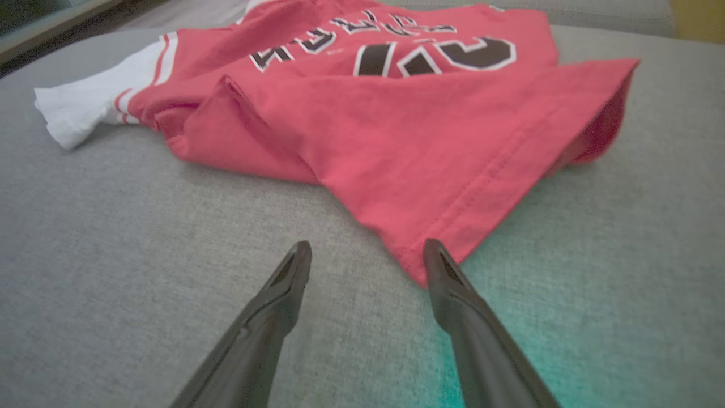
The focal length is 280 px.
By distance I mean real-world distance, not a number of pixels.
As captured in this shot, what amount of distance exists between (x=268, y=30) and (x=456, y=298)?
0.249 metres

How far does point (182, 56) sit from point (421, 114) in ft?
0.708

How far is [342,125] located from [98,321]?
133 millimetres

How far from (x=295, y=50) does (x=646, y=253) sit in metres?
0.207

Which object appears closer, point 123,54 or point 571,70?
point 571,70

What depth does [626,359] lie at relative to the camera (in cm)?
8.5

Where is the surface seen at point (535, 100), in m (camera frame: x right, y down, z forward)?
(0.071, -0.052, 0.113)

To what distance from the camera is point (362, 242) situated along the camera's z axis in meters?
0.116

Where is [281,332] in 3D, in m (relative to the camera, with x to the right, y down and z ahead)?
(-0.023, 0.029, 0.077)

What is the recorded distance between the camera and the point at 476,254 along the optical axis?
0.356 ft

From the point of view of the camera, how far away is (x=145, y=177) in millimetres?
153

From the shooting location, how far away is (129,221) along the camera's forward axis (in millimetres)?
137

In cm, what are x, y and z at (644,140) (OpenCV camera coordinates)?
(14.3, -4.4, 13.5)

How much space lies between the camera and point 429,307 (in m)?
0.100

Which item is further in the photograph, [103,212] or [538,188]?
[103,212]

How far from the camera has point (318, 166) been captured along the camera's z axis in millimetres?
123

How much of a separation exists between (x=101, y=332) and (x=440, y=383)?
0.133m

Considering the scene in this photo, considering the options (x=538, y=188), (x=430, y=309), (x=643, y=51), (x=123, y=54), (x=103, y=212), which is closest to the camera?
(x=430, y=309)

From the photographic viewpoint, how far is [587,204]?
0.381ft

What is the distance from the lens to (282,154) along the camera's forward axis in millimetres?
132

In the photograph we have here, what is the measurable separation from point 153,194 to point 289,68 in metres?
0.098

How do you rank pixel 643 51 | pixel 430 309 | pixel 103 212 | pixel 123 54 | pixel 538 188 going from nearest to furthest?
pixel 430 309 < pixel 538 188 < pixel 103 212 < pixel 643 51 < pixel 123 54

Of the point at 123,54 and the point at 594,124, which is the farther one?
the point at 123,54
